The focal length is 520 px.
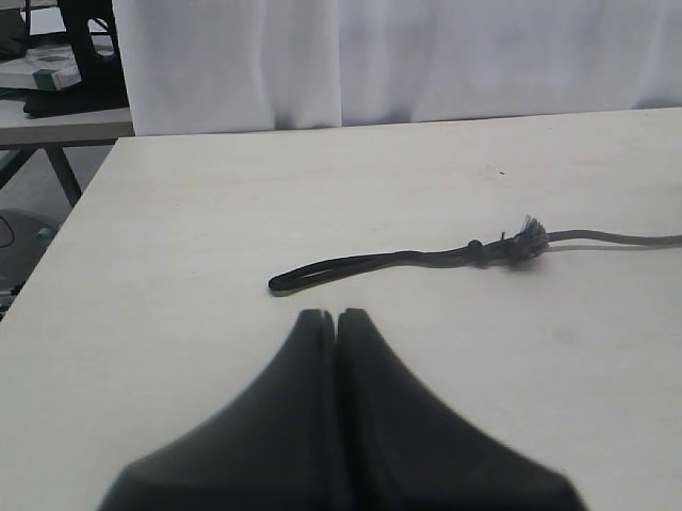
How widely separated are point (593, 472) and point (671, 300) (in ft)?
0.572

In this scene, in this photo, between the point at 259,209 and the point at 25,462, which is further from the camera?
the point at 259,209

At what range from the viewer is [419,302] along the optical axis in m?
0.404

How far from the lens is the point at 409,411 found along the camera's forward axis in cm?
7.5

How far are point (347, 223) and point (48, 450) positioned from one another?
0.295m

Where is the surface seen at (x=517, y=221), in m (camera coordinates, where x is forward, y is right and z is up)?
(0.490, 0.166, 0.009)

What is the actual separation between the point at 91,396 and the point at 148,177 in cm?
30.9

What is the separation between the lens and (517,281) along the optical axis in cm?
42.1

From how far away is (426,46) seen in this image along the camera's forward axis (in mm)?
640

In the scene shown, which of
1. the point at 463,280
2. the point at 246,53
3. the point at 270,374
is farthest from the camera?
the point at 246,53

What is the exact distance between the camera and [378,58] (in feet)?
2.135

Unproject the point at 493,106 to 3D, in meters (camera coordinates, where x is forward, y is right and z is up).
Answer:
(0.685, 0.201, 0.162)

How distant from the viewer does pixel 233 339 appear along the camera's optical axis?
378 millimetres

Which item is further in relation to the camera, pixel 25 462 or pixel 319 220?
pixel 319 220

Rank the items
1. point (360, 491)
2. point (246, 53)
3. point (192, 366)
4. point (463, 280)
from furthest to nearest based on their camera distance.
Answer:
point (246, 53) → point (463, 280) → point (192, 366) → point (360, 491)

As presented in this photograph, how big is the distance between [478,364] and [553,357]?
5.1cm

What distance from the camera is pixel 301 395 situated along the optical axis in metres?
0.078

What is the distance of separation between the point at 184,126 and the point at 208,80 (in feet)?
0.237

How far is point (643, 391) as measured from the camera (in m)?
0.330

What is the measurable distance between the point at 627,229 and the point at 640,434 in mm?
224

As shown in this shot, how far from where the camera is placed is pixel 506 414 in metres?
0.319

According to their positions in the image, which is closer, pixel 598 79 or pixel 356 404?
pixel 356 404

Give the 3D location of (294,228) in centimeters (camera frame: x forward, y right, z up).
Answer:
(49.5, -4.2, 0.3)
